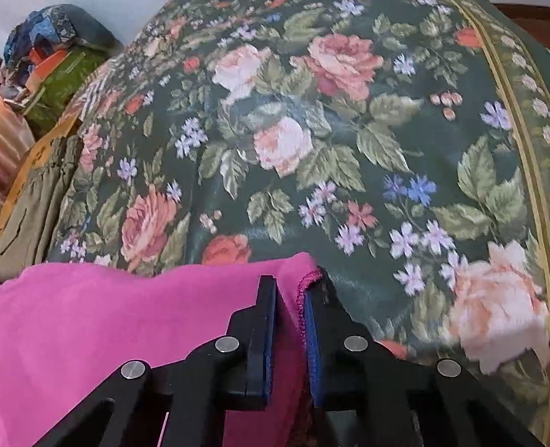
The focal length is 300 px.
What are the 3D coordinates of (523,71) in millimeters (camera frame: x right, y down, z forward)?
(152, -92, 118)

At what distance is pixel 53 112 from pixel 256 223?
1.700 m

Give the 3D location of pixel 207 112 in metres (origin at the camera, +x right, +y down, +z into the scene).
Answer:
(-0.046, -0.073, 0.188)

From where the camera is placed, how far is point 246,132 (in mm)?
177

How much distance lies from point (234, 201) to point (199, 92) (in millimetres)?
91

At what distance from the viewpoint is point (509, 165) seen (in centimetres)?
11.7

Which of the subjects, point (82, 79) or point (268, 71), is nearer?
point (268, 71)

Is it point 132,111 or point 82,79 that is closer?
point 132,111

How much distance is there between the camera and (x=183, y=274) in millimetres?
130

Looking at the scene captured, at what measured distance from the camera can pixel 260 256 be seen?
14.6cm

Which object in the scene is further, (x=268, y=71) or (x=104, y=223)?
(x=104, y=223)

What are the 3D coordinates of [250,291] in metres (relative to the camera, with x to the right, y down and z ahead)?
(-0.010, 0.027, 0.117)

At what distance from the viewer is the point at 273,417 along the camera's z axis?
0.301 feet

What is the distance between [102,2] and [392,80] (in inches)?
67.94

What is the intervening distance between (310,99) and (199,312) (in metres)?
0.132

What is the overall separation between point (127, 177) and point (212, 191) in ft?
0.315

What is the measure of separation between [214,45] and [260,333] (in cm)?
22.0

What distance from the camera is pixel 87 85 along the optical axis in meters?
0.893

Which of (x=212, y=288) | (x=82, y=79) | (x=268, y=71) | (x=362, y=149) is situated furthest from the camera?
(x=82, y=79)

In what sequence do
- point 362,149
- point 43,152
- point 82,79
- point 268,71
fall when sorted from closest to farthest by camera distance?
point 362,149 < point 268,71 < point 43,152 < point 82,79

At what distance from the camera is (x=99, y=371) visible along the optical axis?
0.109 meters

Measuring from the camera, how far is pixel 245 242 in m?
0.152

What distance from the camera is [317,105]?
167mm
